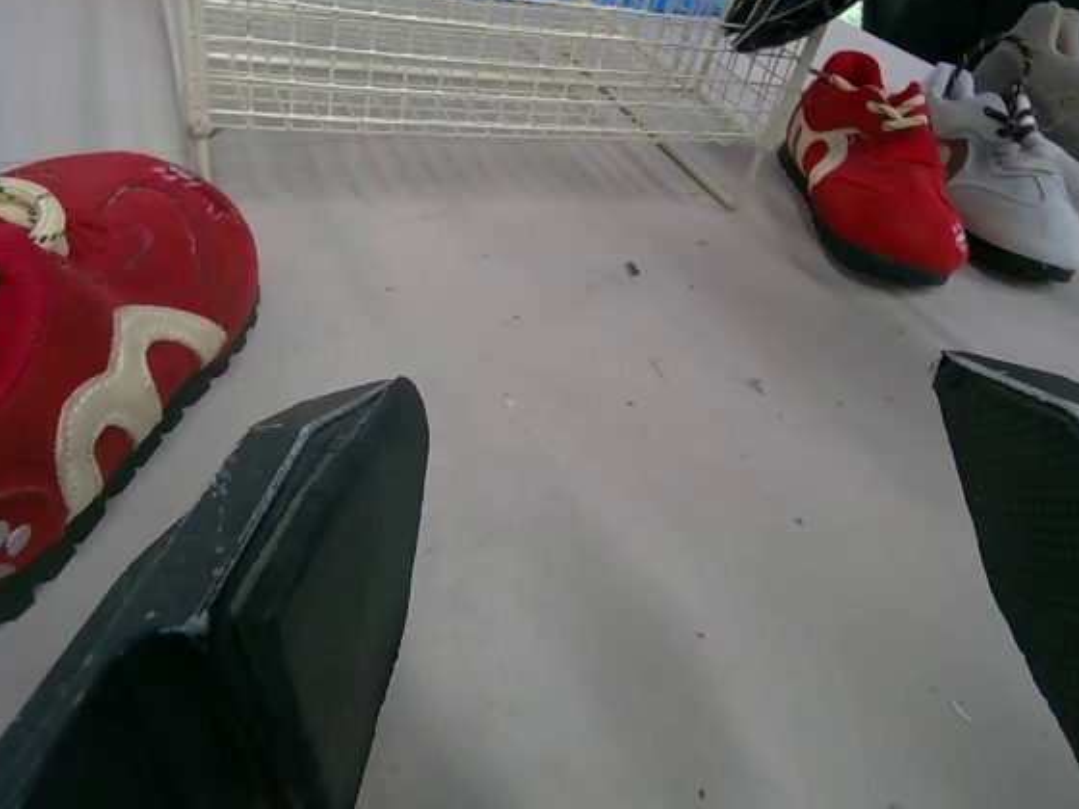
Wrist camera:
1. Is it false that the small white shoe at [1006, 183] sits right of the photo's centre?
no
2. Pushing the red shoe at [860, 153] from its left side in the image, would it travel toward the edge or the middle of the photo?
the edge
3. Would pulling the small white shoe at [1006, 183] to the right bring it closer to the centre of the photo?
no
